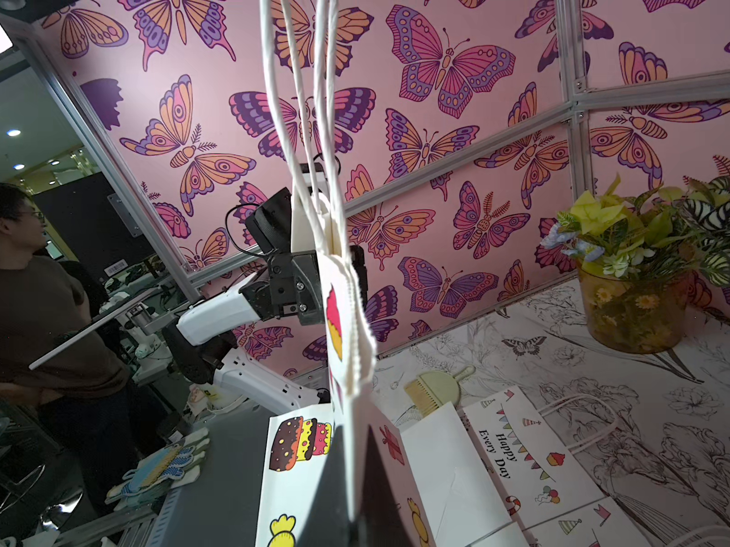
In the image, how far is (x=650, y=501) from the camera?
0.436 m

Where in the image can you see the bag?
[348, 332]

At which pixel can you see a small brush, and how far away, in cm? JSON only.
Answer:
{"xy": [433, 390], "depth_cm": 70.7}

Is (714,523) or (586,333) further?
(586,333)

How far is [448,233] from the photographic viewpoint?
2.734ft

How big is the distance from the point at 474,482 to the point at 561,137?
75.1cm

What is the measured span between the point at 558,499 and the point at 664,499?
126 millimetres

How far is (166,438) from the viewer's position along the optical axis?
849 millimetres

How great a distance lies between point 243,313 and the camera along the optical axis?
1.575 feet

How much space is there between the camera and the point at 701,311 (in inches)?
24.93

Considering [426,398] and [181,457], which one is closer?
[426,398]

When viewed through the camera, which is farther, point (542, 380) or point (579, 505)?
point (542, 380)

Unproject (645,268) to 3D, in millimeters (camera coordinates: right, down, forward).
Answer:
(496, -9, 569)

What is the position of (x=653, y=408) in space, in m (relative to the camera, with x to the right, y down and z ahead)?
(0.466, 0.204, 0.524)

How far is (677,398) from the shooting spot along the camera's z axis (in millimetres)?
523

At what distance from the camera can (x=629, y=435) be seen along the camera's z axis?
506 mm

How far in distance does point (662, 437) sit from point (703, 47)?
22.11 inches

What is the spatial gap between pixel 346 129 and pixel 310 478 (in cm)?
65.6

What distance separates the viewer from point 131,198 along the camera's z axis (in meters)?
0.670
